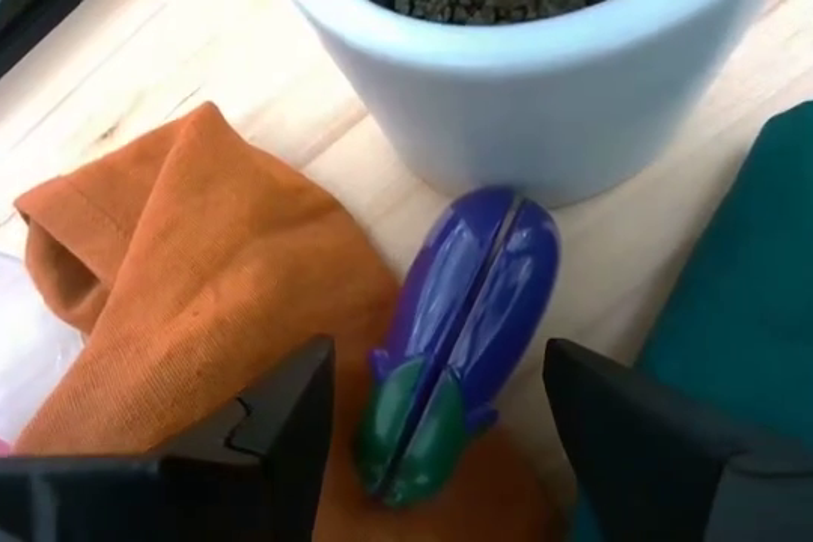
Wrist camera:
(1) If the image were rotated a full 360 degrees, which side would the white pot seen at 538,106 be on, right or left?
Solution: right
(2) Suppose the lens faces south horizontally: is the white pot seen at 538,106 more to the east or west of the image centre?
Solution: west
